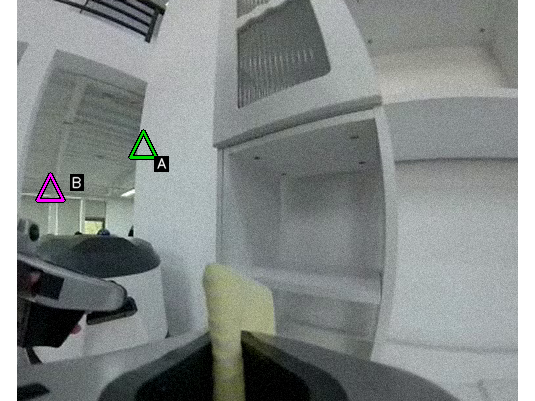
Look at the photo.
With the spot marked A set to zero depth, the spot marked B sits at 196 cm.
